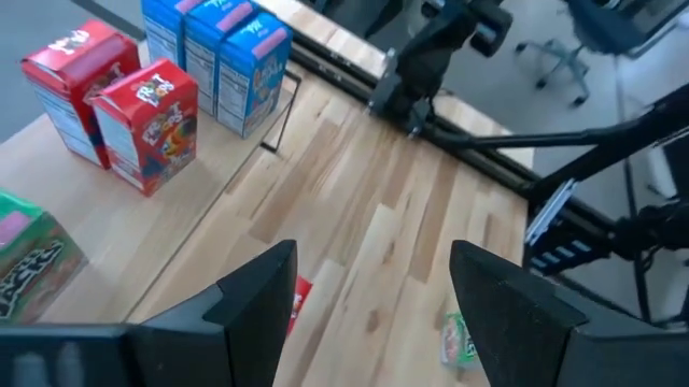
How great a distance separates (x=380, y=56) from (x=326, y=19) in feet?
0.50

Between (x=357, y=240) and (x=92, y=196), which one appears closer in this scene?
(x=92, y=196)

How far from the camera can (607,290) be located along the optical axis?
206.5 centimetres

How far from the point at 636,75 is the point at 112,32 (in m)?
4.49

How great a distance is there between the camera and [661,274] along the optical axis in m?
2.24

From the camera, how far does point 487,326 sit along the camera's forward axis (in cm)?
8.4

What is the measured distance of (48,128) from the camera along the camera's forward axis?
355mm

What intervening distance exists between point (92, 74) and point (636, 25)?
3.58 metres

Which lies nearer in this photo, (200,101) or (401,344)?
(200,101)

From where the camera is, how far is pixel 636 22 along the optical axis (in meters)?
2.62

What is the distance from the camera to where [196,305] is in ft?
0.21

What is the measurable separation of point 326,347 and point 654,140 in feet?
2.06

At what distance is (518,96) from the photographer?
99.11 inches

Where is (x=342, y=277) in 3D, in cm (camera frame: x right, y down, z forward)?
(-0.6, 12.9, 55.2)

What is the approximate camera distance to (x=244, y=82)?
0.35m

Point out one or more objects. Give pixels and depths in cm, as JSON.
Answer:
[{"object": "green box", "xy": [26, 263], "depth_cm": 23.3}]

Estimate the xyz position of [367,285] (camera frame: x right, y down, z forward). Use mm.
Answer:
(34, 143, 561)

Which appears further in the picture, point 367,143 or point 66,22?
point 66,22
